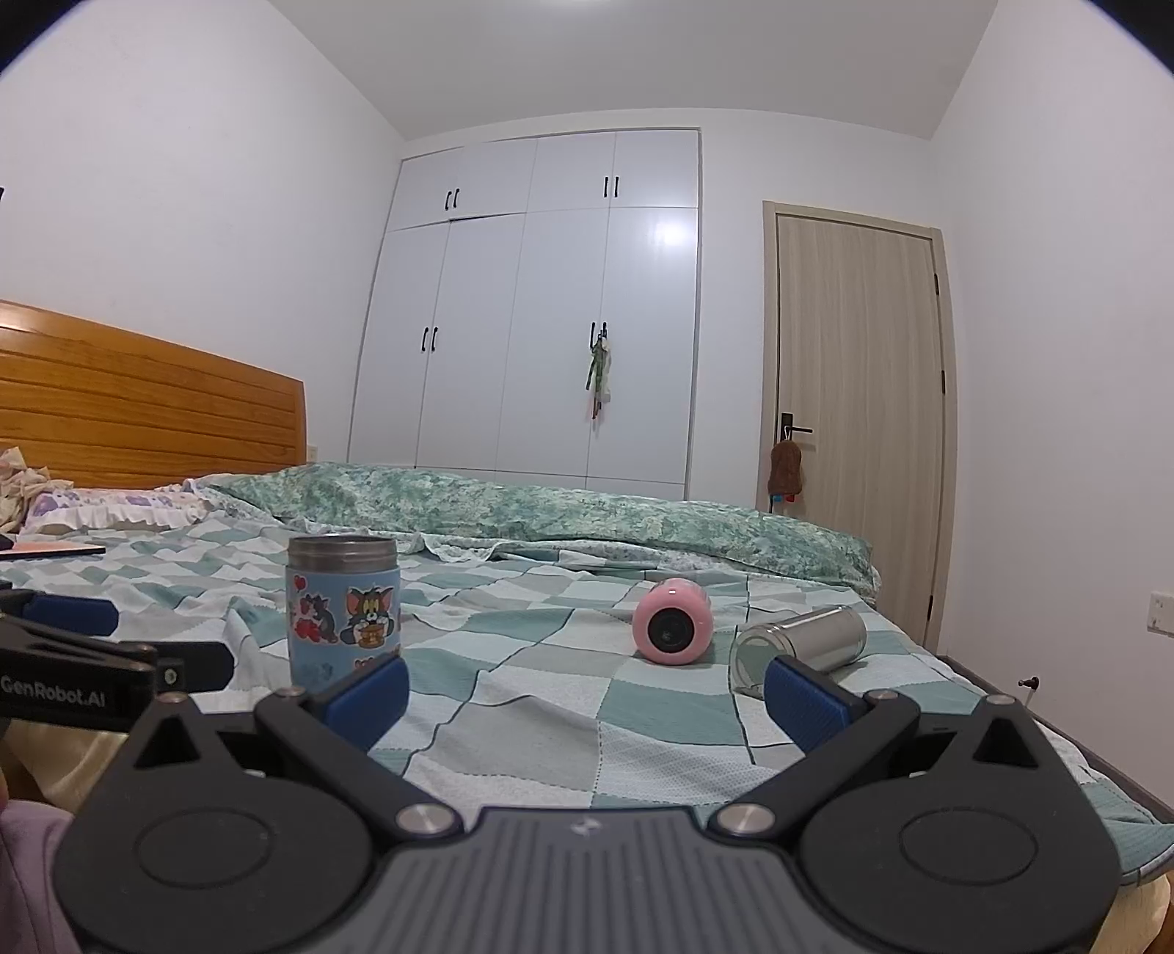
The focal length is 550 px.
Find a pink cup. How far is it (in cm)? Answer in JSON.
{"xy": [674, 617], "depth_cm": 51.8}
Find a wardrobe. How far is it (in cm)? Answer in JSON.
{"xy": [515, 246], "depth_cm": 240.2}
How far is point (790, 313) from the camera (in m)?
2.16
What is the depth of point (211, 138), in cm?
128.9
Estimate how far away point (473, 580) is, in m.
0.86
